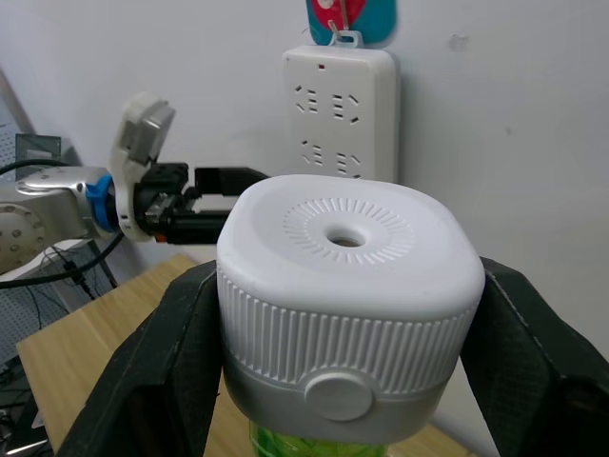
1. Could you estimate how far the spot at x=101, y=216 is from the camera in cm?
Approximately 28.5 centimeters.
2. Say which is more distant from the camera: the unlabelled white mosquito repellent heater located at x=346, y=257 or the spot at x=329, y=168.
The spot at x=329, y=168.
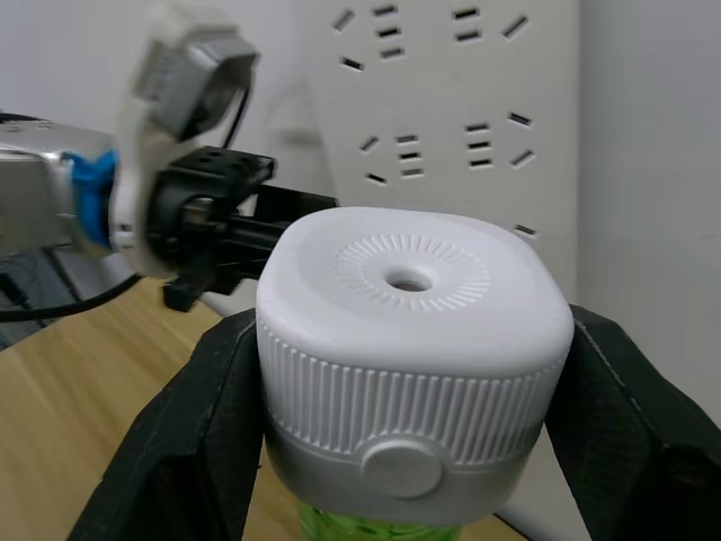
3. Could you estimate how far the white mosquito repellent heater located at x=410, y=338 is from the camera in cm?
Approximately 6.6 centimeters.
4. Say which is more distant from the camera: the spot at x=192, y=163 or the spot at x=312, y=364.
The spot at x=192, y=163.
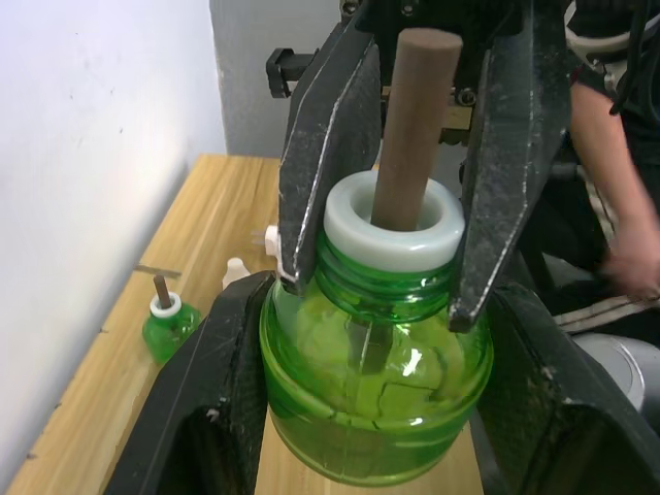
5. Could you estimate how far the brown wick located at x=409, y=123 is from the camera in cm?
Approximately 5.6 centimeters.
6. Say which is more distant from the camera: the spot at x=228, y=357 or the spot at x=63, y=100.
The spot at x=63, y=100.
